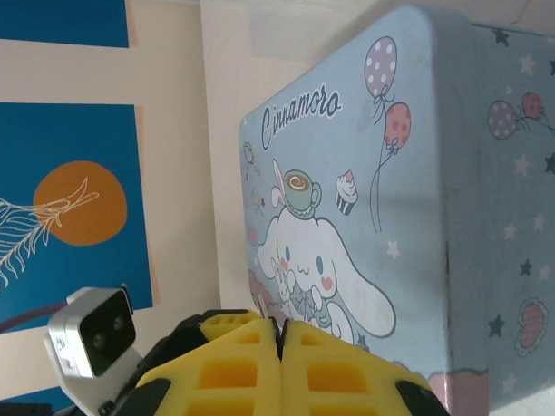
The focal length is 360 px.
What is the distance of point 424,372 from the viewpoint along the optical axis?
0.102m

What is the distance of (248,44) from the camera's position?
435 millimetres

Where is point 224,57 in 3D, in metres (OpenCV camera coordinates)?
(-0.081, -0.229, 0.539)

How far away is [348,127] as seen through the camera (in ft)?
0.407

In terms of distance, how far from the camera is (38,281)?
65.9 cm

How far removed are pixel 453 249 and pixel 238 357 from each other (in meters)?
0.061

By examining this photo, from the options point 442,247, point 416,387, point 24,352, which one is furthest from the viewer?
point 24,352

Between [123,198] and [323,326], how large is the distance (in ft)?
2.108

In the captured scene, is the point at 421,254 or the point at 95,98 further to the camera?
the point at 95,98

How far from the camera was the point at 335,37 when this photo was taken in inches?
10.21

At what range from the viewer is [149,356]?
251 mm

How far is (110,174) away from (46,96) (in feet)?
0.575

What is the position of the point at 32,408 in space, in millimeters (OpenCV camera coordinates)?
(-168, 137, 239)

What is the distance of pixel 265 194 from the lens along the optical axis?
0.207 metres

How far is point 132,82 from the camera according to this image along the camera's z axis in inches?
27.55

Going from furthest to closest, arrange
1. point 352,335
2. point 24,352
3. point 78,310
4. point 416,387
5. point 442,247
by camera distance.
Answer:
point 24,352 → point 78,310 → point 352,335 → point 442,247 → point 416,387

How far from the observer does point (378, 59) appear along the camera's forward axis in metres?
0.106

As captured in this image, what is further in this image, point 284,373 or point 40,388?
point 40,388

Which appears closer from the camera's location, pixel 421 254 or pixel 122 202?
pixel 421 254

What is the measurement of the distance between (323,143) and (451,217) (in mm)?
63

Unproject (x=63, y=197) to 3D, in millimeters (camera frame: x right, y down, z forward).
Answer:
(-405, -21, 665)

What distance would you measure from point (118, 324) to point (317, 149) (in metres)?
0.179

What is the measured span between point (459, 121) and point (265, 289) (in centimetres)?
16.2
